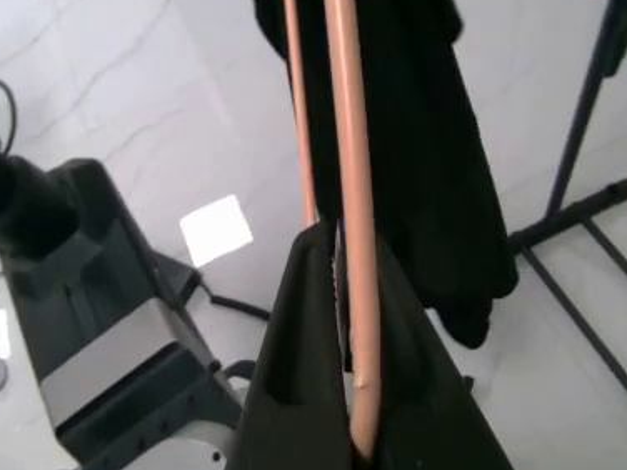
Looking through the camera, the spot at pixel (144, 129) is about 154 centimetres away.
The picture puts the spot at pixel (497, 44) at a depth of 144 centimetres.
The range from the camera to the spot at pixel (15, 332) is 133 centimetres.
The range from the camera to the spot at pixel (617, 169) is 121 centimetres.
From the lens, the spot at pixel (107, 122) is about 158 centimetres away.
